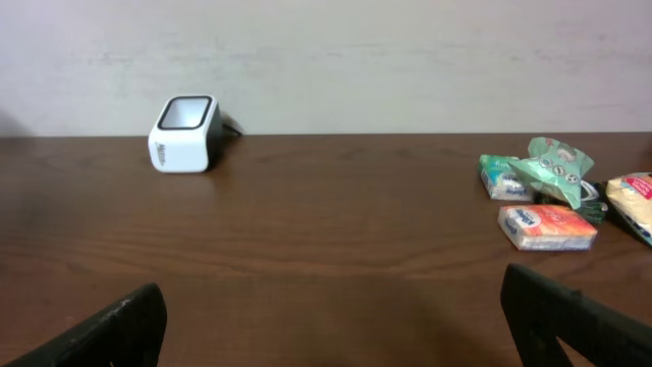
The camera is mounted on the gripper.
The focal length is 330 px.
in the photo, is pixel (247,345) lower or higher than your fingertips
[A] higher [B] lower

[B] lower

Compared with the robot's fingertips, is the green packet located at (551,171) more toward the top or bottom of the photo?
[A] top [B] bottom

[A] top

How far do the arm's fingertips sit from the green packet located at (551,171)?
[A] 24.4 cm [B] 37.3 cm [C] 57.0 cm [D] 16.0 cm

[B] 37.3 cm

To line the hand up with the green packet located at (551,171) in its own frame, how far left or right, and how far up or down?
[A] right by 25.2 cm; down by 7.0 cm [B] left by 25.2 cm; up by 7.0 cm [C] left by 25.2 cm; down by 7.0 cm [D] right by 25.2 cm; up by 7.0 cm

[A] right by 25.2 cm; down by 7.0 cm

